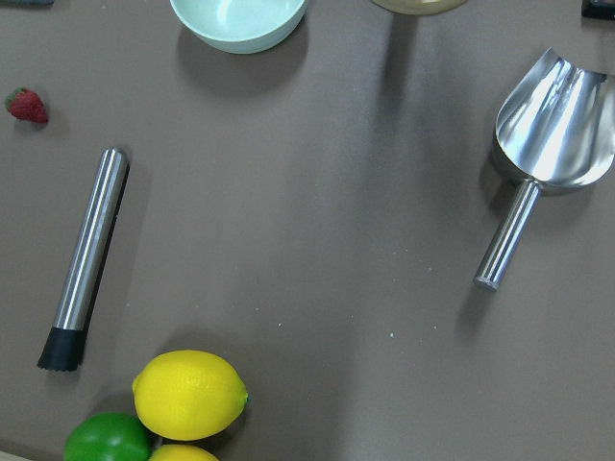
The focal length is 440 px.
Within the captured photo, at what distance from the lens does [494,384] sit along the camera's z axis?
0.36m

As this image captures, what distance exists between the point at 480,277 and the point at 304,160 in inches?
7.40

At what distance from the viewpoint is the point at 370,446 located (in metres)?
0.36

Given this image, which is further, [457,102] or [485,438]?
[457,102]

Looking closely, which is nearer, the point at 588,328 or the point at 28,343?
the point at 588,328

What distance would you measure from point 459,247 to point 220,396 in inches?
9.17

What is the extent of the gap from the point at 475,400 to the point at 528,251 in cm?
13.3

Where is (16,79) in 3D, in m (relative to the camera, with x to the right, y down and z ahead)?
(-0.309, -0.159, 0.468)

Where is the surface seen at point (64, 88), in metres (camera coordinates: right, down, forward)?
(-0.253, -0.146, 0.460)

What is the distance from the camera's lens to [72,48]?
469 mm

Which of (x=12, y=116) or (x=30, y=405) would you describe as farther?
(x=12, y=116)

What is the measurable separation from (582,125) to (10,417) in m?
0.57

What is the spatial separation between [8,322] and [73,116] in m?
0.21

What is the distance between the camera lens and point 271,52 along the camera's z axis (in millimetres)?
444

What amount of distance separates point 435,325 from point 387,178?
0.14 meters

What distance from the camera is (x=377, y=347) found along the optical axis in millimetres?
378

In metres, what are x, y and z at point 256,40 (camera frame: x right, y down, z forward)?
(-0.047, -0.168, 0.395)

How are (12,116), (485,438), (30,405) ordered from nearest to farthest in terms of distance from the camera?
(485,438)
(30,405)
(12,116)

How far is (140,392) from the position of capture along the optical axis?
337mm

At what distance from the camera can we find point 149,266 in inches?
16.24

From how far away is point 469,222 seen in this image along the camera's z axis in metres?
0.39

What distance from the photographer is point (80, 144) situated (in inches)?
17.51

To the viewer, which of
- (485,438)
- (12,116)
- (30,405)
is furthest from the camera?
(12,116)
